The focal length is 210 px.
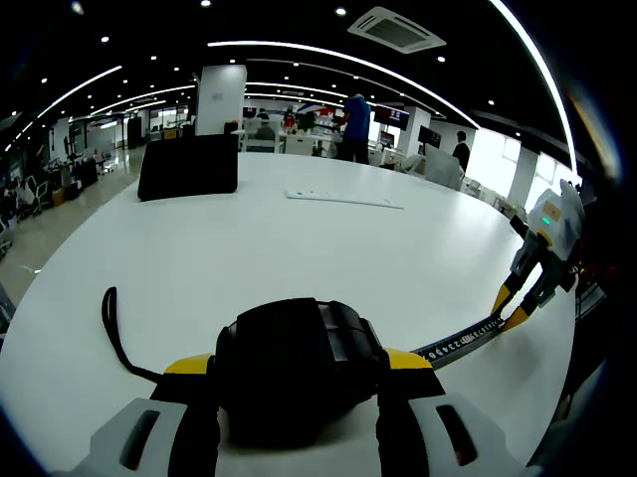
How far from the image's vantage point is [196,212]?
0.315 metres

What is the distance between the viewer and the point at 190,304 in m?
0.169

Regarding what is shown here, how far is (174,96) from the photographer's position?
3881 mm

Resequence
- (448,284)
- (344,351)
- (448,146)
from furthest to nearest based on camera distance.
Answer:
(448,146) > (448,284) > (344,351)

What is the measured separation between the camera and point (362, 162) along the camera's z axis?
8.776 feet

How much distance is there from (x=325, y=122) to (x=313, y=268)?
6284 millimetres

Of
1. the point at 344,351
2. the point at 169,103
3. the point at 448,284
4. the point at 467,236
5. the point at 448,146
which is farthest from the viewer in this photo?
the point at 448,146

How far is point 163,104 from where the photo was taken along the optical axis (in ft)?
12.785

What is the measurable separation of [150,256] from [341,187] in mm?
469

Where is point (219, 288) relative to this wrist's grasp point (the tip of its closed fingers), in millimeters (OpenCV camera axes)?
(-90, -22, 77)

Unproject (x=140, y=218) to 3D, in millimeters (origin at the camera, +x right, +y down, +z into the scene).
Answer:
(-287, -57, 279)

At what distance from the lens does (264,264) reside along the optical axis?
0.232 metres

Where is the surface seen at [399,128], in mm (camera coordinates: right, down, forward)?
(1649, -2206, 3076)

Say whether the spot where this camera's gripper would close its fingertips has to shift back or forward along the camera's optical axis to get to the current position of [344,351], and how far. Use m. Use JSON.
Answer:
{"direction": "back", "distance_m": 0.044}

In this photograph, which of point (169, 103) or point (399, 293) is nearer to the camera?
point (399, 293)

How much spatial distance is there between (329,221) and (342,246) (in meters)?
0.078

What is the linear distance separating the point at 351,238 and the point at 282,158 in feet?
2.047

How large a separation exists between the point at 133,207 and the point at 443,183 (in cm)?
170.7

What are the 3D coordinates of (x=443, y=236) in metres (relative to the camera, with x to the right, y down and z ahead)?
(0.294, -0.034, 0.391)

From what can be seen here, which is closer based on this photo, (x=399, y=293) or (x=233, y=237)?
(x=399, y=293)

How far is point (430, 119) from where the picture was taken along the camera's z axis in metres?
5.217

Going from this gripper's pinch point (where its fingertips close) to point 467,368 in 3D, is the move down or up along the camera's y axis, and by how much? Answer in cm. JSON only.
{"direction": "down", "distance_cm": 5.6}

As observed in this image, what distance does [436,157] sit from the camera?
3.929ft

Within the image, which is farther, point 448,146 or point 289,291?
point 448,146

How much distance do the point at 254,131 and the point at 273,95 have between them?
435.0 centimetres

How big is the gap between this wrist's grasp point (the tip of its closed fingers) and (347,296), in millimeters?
102

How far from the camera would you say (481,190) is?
3.772 metres
